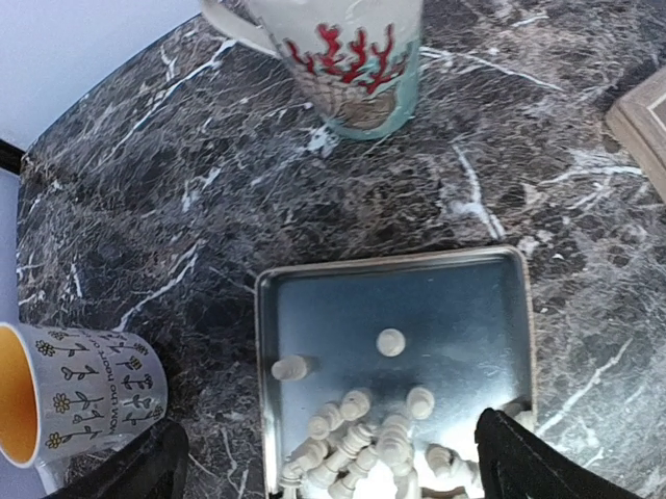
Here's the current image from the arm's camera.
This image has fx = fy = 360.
Operator: If I want the fingers aimed exactly at the white mug at pixel (348,51), how do I shift them without going forward? Answer in a sentence.
Robot: Move 8 millimetres to the right and 111 millimetres up to align with the white mug at pixel (348,51).
Operator: If I want the fingers aimed exactly at the cream-white pawn at pixel (366,457), how do I shift them without going forward? Answer in a sentence.
Robot: Move 23 millimetres to the right and 102 millimetres down to align with the cream-white pawn at pixel (366,457).
Operator: Hey, is the silver metal tray at pixel (459,304) within 90 millimetres of your fingertips right now? True or false?
Robot: false
Operator: 300 millimetres forward along the gripper axis — would that still leave it short of the white mug at pixel (348,51)? True or false?
Robot: false
Operator: How far away does the cream-white pawn at pixel (366,457) sit from the point where this was shot? Tell me briefly.
Robot: Approximately 187 millimetres.
